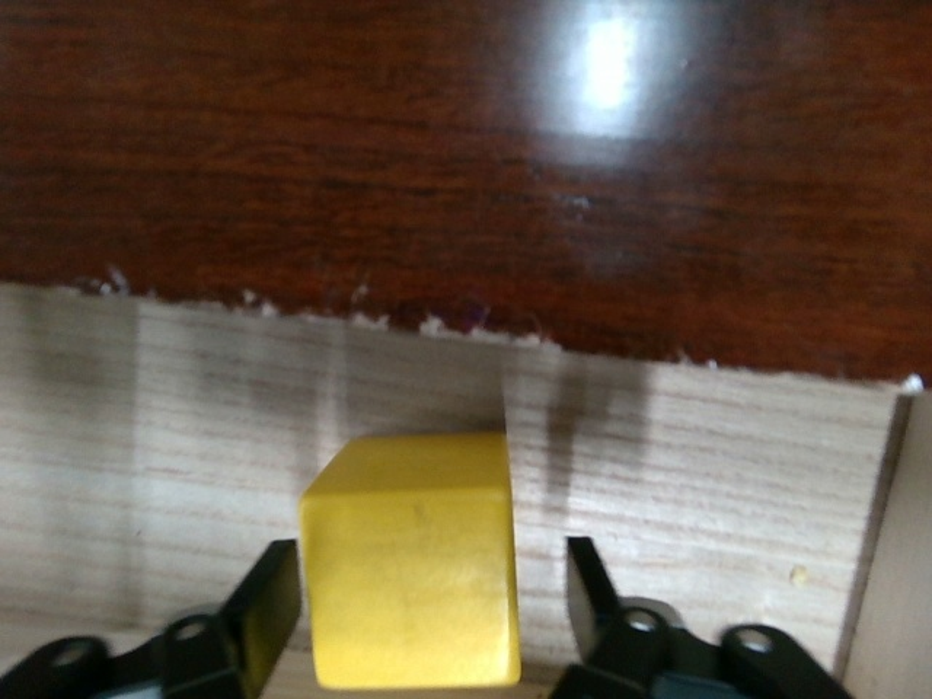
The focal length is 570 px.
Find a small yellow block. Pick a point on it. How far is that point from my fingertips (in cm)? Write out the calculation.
Where the fingertips would meet: at (432, 557), depth ≈ 16.4 cm
Small yellow block: at (405, 517), depth ≈ 12.5 cm
Forward = object depth − fingertip depth = 12.5 − 16.4 = -3.9 cm
Right of the fingertips ≈ -0.3 cm
Down from the fingertips ≈ -2.3 cm
Straight-line distance = √(forward² + right² + down²) = √((-3.9)² + (-0.3)² + (-2.3)²) = 4.5 cm
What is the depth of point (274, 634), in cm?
13.2
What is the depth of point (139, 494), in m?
0.177
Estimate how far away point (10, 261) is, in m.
0.083
